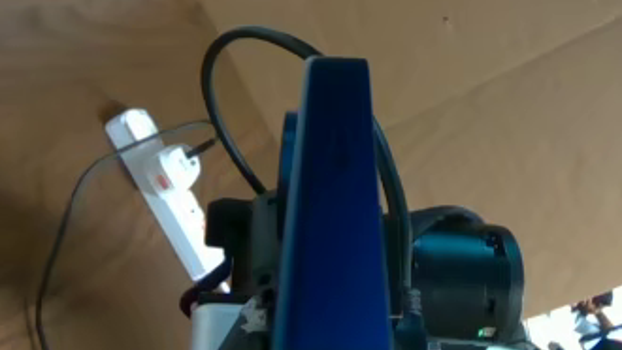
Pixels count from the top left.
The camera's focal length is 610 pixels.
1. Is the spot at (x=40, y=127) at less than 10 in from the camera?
no
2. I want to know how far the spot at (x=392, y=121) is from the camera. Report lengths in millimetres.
approximately 1015 mm
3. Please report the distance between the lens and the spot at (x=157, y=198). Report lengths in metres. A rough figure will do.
approximately 0.68 m
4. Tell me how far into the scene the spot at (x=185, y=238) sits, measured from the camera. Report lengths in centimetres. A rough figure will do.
approximately 68 cm
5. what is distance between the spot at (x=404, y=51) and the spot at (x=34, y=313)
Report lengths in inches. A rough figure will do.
approximately 27 in
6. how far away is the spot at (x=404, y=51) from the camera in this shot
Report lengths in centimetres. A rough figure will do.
approximately 98 cm
